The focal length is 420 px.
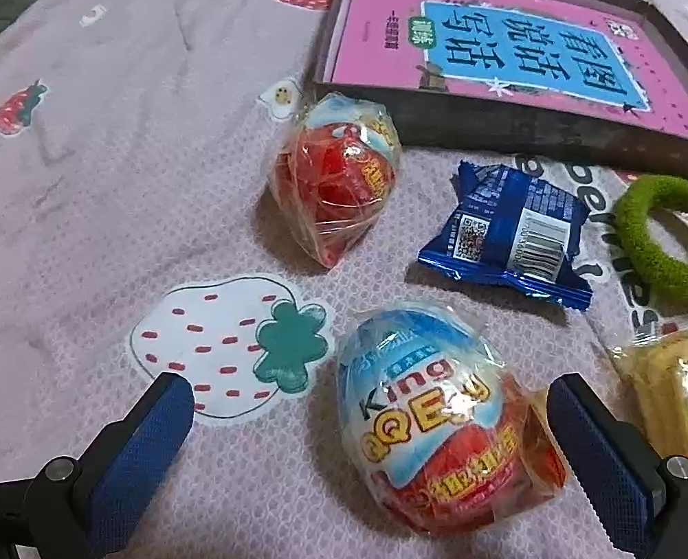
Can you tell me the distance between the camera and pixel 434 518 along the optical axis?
0.323 feet

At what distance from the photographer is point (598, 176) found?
0.669 ft

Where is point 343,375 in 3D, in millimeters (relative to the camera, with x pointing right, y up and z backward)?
(0, -28, -120)

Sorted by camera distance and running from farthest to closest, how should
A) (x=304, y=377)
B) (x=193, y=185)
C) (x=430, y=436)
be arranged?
1. (x=193, y=185)
2. (x=304, y=377)
3. (x=430, y=436)

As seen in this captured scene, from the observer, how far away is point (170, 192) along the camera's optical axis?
191 mm

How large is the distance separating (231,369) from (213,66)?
0.202 metres

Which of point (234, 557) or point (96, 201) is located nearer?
point (234, 557)

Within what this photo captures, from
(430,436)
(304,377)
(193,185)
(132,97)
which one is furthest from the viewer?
(132,97)

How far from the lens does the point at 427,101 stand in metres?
0.194

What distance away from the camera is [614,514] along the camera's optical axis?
0.212 feet

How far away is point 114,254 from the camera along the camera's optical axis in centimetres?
17.3

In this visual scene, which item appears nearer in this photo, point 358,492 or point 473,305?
point 358,492

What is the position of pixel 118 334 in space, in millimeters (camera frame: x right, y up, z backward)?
(-91, -23, -154)

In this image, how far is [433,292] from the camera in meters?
0.168

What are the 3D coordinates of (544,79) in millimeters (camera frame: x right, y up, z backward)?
(133, 133, -238)

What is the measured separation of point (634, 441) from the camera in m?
0.071

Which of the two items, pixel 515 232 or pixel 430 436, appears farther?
pixel 515 232

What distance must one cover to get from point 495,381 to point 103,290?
0.517 ft

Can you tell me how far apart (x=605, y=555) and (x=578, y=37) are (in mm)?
360

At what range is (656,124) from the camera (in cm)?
22.0

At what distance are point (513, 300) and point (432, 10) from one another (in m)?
0.252

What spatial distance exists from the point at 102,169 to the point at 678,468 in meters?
0.261

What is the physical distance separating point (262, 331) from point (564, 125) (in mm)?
180
